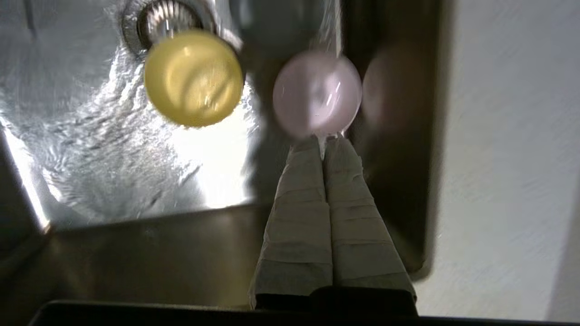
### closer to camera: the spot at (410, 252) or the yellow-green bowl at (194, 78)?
spot at (410, 252)

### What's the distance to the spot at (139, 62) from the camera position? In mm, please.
377

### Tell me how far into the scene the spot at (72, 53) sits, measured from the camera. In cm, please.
36.4

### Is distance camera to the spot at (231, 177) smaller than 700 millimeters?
Yes

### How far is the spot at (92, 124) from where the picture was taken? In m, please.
0.389

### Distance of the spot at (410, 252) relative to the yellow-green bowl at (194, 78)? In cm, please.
31.9

